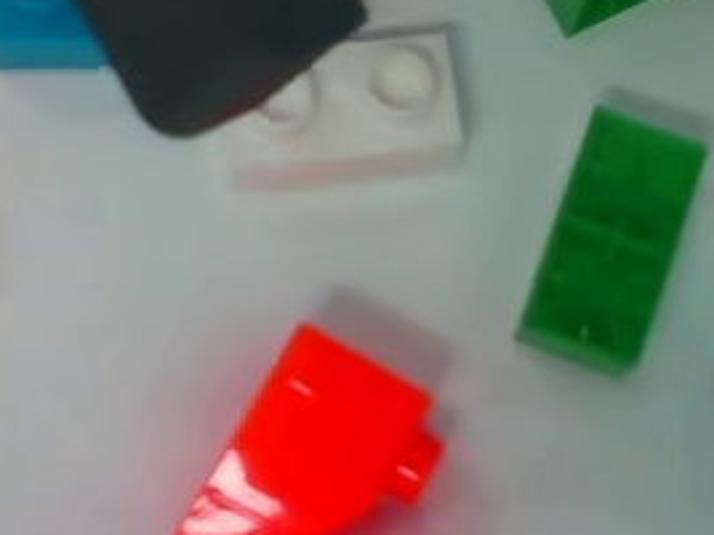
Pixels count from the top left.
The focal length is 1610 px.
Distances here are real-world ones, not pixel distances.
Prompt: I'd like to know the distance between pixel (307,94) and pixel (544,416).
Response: 5.2 cm

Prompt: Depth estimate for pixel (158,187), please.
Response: 21.6 cm

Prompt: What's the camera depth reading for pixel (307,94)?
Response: 20.9 cm

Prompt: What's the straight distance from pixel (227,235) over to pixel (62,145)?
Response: 2.5 cm

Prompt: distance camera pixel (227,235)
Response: 21.4 cm

